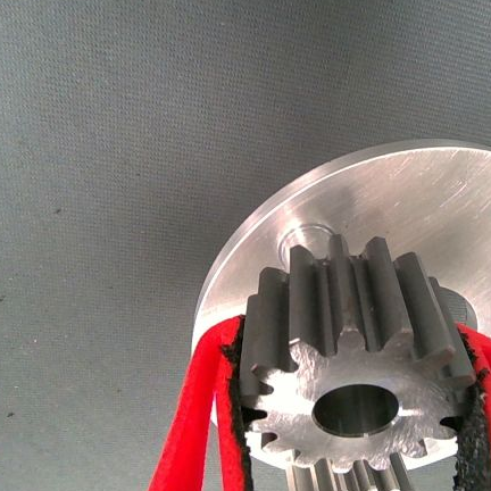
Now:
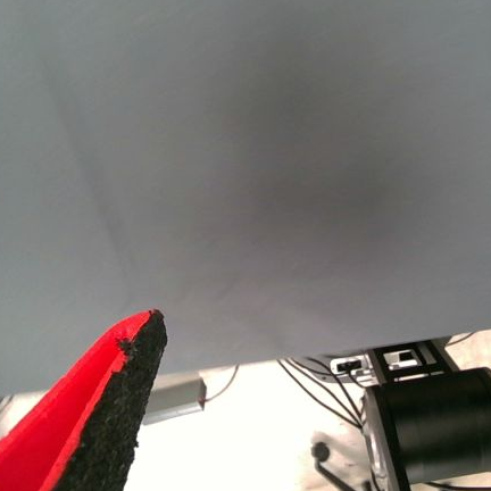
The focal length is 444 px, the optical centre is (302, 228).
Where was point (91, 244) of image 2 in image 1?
out of view
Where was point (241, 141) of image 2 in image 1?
out of view
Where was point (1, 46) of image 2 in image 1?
out of view
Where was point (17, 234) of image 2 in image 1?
out of view
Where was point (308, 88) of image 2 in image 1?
out of view
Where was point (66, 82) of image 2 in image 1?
out of view
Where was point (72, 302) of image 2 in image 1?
out of view
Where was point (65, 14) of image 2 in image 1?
out of view
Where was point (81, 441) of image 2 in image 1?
on the gripper
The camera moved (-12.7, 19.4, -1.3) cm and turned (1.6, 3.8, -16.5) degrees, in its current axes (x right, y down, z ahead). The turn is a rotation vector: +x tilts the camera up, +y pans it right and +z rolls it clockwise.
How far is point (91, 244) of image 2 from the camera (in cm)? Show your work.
Same point in image 1: out of view, so can't triangulate
Estimated depth ≈ 22.3 cm
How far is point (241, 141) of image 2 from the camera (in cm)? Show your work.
Same point in image 1: out of view, so can't triangulate
Estimated depth ≈ 20.5 cm
